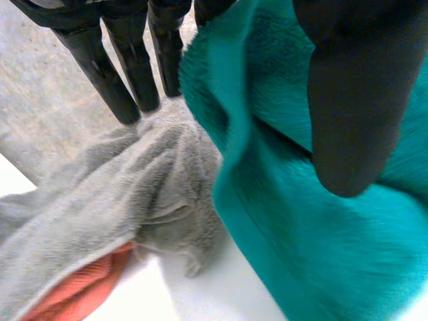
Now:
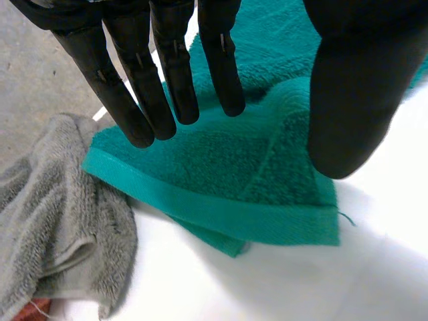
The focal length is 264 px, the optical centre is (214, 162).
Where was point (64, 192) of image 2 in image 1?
[174, 158]
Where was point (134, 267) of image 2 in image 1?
[226, 240]
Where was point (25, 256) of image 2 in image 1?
[138, 199]
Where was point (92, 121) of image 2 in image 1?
hidden
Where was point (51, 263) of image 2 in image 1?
[149, 214]
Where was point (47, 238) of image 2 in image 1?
[153, 192]
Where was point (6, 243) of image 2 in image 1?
[114, 186]
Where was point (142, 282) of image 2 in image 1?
[233, 255]
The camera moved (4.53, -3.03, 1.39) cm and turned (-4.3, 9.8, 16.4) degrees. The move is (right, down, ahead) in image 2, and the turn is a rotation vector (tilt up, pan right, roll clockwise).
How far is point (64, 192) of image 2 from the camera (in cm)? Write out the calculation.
Same point in image 1: (174, 158)
Lens distortion: small
With the camera's turn undone = (174, 158) rotated by (4.3, -9.8, -16.4) degrees = (124, 156)
Shift in x = 124 - 64 = 60 px
Pixels from centre = 124 - 214 = -90 px
Depth = (focal length × move right - pixels from centre × move ahead) / shift = (264 × 4.53 - (-90) × 1.39) / 60 = (1195.92 - (-125.1)) / 60 = 1321.02 / 60 = 22.0 cm
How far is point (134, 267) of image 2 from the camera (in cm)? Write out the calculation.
Same point in image 1: (226, 240)
Lens distortion: small
With the camera's turn undone = (226, 240) rotated by (4.3, -9.8, -16.4) degrees = (200, 219)
Shift in x = 200 - 134 = 66 px
Pixels from centre = 200 - 214 = -14 px
Depth = (focal length × move right - pixels from centre × move ahead) / shift = (264 × 4.53 - (-14) × 1.39) / 66 = (1195.92 - (-19.46)) / 66 = 1215.38 / 66 = 18.4 cm
